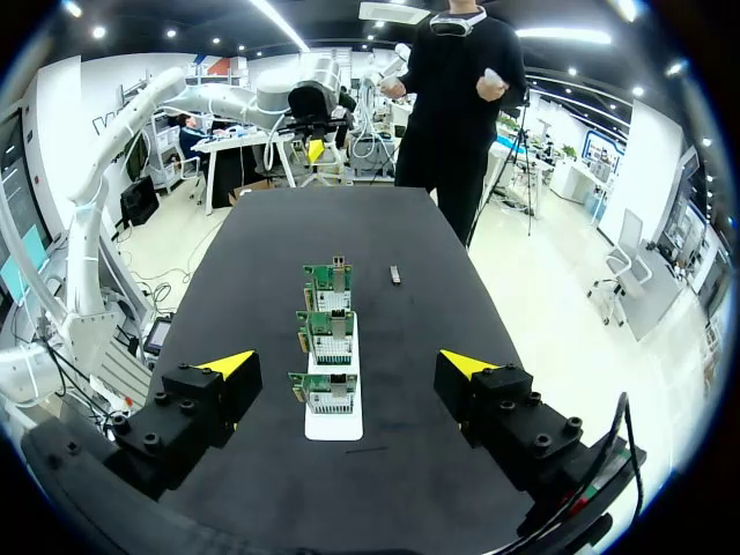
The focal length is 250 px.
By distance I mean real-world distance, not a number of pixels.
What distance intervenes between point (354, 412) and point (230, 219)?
0.648 meters

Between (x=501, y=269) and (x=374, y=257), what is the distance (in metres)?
1.591

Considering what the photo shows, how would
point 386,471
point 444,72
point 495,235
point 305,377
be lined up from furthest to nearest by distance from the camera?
point 495,235
point 444,72
point 386,471
point 305,377

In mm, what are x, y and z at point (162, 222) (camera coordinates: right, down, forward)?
(-2247, -555, 2137)

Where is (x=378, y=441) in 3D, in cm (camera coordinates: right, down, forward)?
(3.0, 23.4, 27.5)

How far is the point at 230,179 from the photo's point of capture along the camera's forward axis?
2121mm

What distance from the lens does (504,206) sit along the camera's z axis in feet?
8.191

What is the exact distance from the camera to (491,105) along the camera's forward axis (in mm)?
601

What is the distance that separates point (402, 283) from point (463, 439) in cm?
32.1

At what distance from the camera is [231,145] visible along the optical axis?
175.5 cm

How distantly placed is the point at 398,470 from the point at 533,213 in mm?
3269

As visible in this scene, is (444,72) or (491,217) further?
(491,217)

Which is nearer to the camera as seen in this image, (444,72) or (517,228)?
(444,72)

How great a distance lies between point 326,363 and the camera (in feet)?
1.137

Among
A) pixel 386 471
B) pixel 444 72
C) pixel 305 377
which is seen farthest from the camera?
pixel 444 72

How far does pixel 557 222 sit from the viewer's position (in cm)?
237.9

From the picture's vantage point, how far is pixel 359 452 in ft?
0.863

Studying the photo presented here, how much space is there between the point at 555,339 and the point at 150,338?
230.3 centimetres

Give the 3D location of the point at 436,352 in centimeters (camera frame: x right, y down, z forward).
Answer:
(13.4, 13.7, 37.9)

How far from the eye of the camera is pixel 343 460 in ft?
0.833

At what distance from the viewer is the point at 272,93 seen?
42.3 cm

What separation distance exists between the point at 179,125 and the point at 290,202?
325.7cm

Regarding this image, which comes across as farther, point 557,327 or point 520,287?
point 520,287
